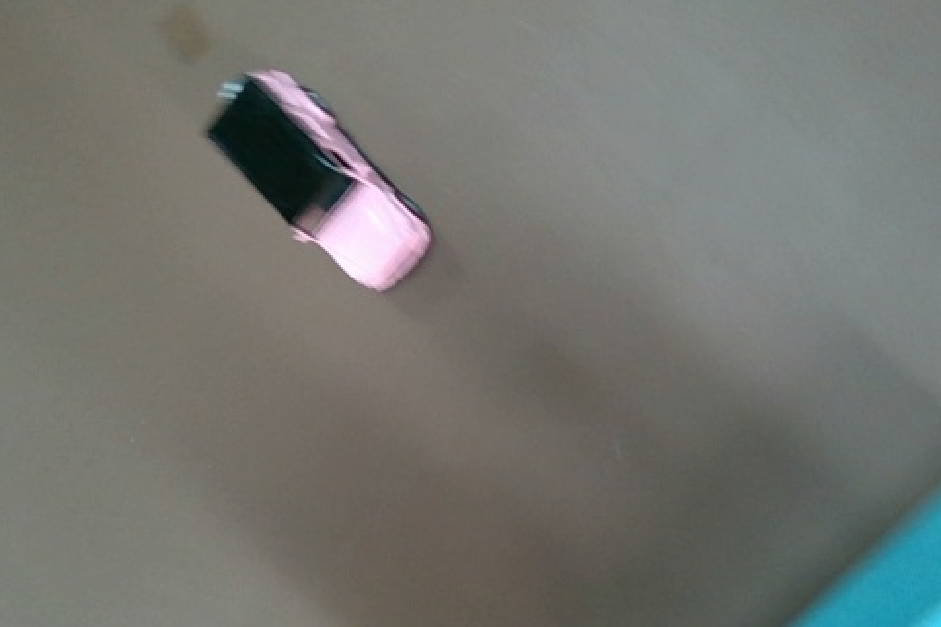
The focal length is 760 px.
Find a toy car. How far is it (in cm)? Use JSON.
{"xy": [275, 127], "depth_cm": 39.0}
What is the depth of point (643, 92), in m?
0.390
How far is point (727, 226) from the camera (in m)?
0.396
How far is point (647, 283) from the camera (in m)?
0.412
